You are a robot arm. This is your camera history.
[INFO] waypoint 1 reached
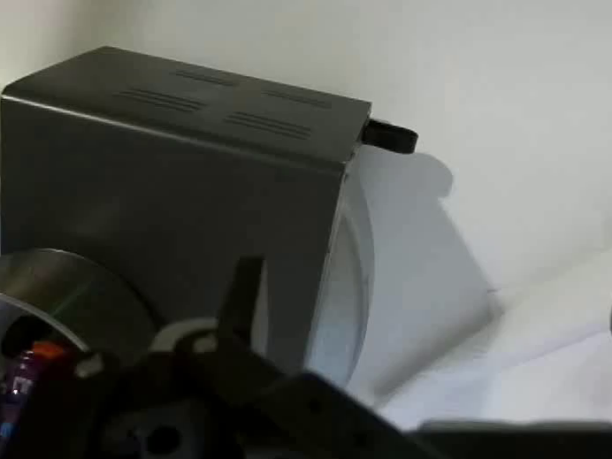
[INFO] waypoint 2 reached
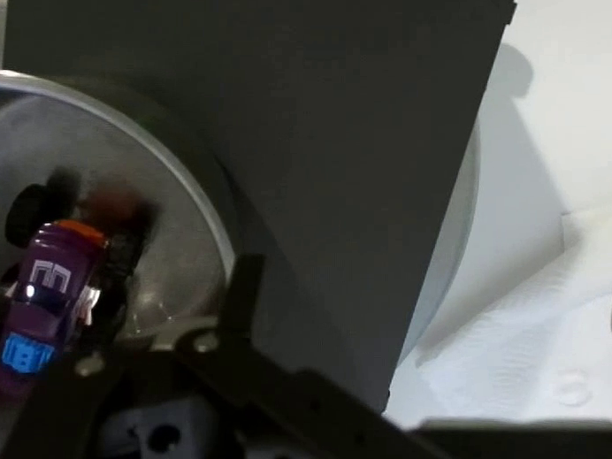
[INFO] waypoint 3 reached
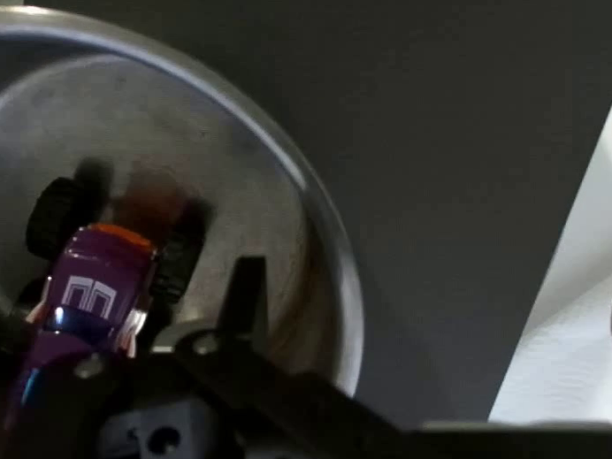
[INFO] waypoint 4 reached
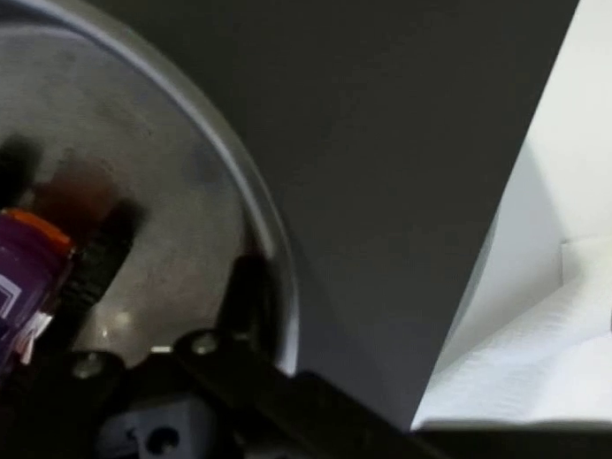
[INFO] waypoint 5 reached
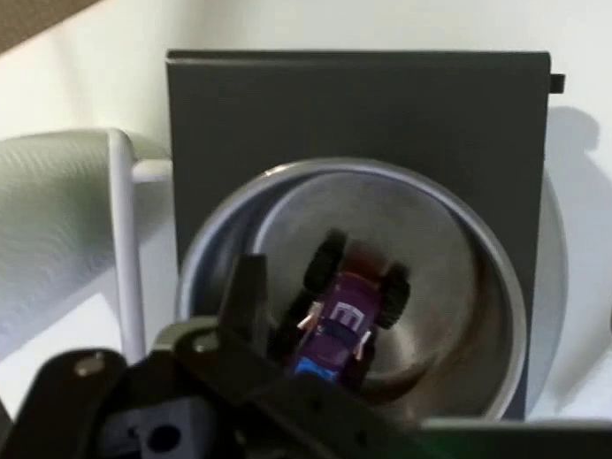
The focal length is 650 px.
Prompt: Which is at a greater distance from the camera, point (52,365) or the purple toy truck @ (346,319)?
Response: The purple toy truck @ (346,319).

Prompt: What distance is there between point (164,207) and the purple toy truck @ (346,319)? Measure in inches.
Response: 5.7 inches.

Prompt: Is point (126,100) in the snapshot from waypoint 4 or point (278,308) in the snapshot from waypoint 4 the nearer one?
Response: Point (278,308) in the snapshot from waypoint 4.

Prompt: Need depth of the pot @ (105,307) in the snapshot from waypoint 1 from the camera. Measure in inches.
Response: 14.3 inches.

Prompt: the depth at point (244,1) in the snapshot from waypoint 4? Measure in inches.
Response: 7.6 inches.

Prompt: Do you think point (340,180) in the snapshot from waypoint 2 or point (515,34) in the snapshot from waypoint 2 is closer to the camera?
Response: Point (340,180) in the snapshot from waypoint 2.

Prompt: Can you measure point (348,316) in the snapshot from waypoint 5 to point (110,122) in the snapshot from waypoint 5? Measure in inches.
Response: 13.6 inches.

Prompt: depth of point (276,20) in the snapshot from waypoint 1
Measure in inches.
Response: 20.7 inches.

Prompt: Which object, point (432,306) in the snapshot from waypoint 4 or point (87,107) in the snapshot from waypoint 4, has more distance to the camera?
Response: Point (432,306) in the snapshot from waypoint 4.

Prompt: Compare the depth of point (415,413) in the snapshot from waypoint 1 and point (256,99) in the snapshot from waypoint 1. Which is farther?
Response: Point (415,413) in the snapshot from waypoint 1.

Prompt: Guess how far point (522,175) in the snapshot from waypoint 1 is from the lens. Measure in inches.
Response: 21.0 inches.

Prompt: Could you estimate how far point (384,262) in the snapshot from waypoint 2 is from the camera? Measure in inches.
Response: 11.6 inches.

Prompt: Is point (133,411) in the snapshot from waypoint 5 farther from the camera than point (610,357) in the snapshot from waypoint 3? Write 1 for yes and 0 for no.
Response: 0

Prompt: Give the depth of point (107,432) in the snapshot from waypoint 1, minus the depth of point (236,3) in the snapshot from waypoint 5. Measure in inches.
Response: -17.0 inches.

